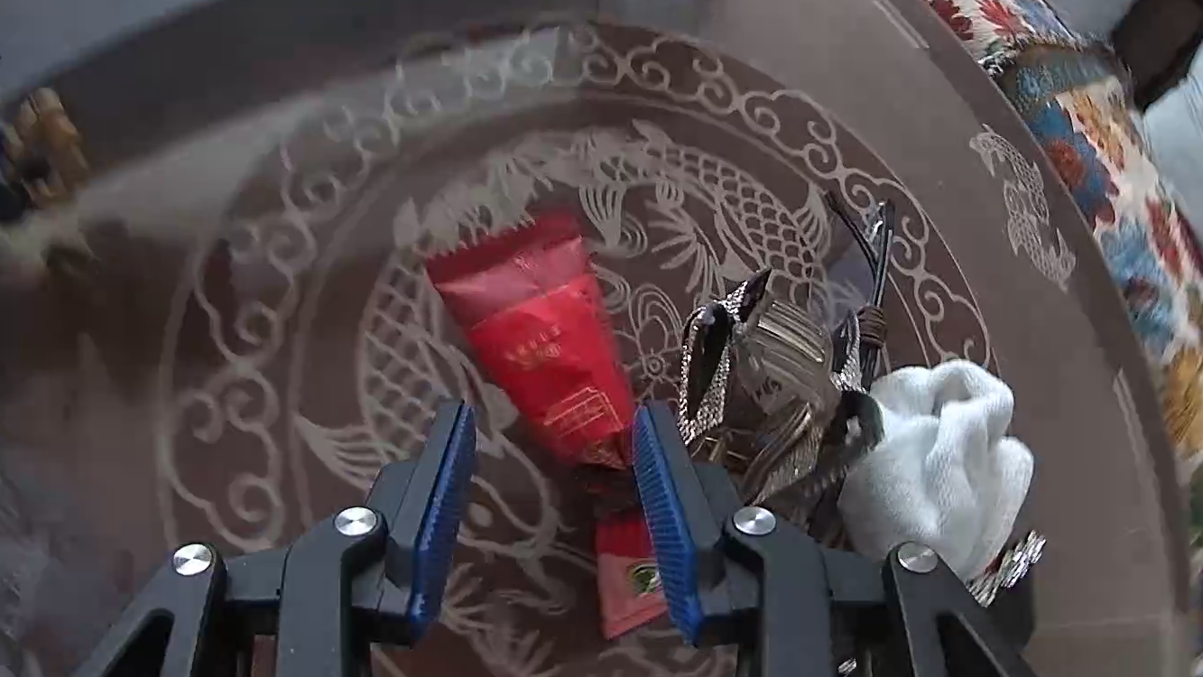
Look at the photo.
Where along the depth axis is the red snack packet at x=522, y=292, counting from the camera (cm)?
It's 13.7 cm away.
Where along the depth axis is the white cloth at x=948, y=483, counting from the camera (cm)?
It's 11.5 cm away.
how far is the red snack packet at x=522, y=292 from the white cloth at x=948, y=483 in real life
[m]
They're about 0.129 m apart.
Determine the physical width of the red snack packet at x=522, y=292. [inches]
That'd be about 1.3 in.
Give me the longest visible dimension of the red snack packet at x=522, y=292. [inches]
Somewhere around 2.4 in.
